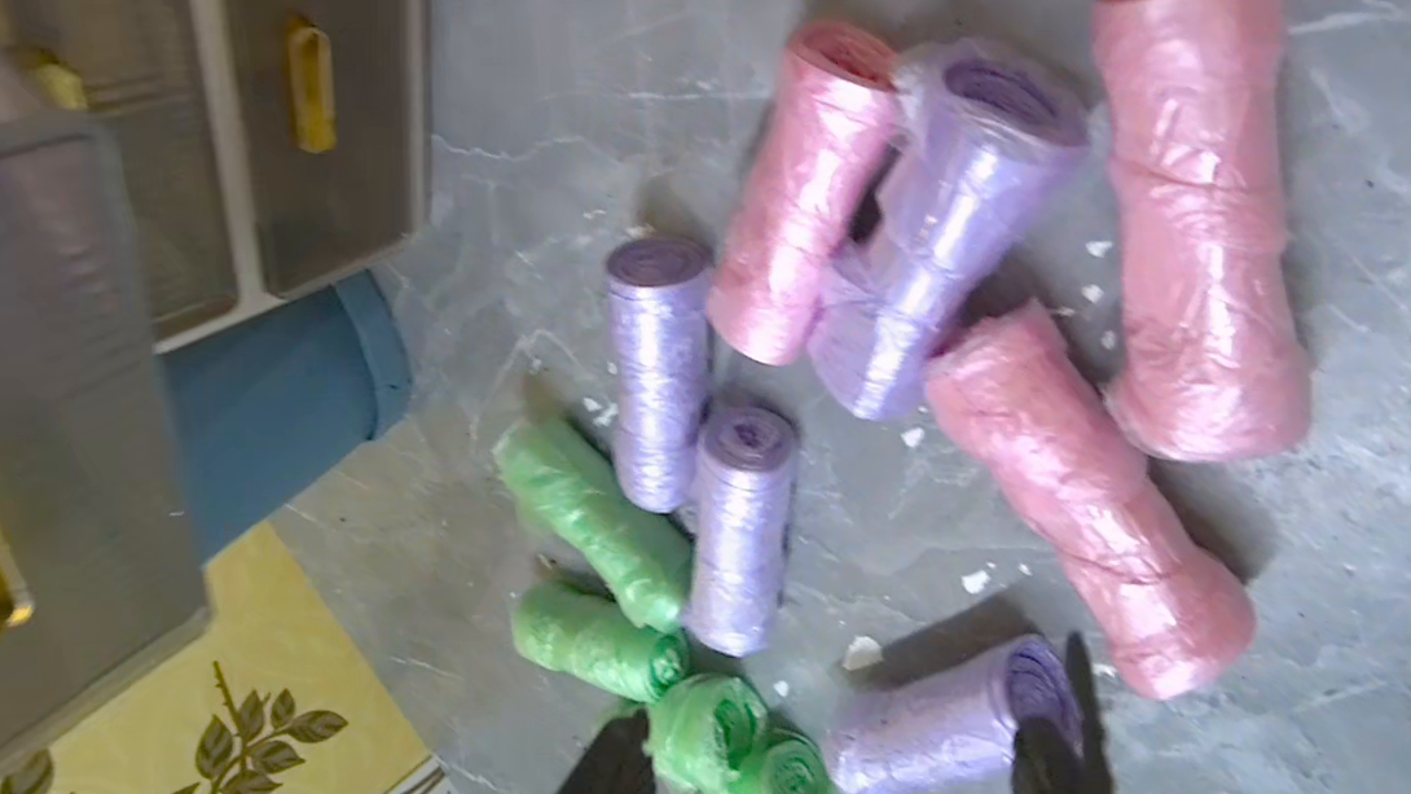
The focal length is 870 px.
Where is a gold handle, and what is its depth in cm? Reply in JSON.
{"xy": [304, 44], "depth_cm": 32.0}
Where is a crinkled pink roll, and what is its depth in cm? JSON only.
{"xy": [1011, 400], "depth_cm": 23.1}
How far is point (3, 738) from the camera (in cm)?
21.8
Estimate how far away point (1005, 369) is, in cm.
23.1
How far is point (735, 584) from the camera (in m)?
0.335
